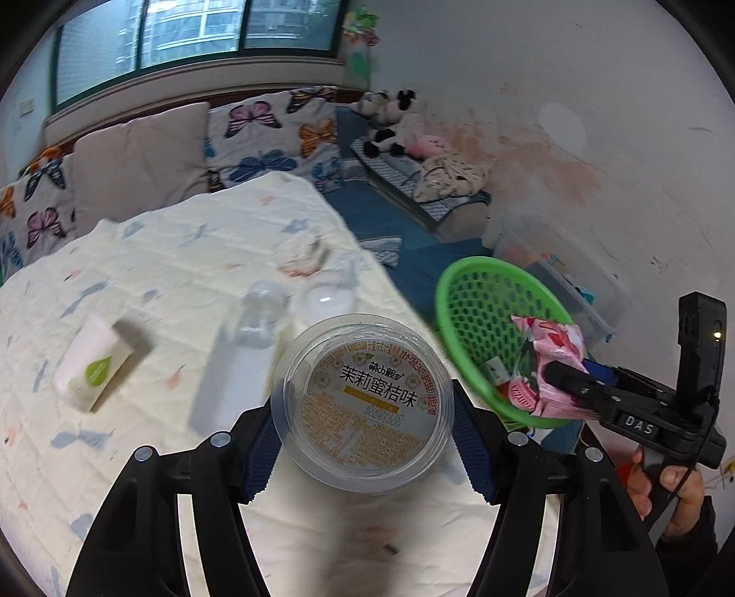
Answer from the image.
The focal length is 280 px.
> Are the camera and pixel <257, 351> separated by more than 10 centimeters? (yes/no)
Yes
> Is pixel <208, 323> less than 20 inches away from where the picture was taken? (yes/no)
Yes
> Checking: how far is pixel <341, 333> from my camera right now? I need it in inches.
Close to 4.6 inches.
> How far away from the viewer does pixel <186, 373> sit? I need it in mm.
Close to 219 millimeters.
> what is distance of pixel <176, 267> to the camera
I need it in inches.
About 11.9 inches from the camera.
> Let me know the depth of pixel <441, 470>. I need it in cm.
I'd say 20.4 centimeters.
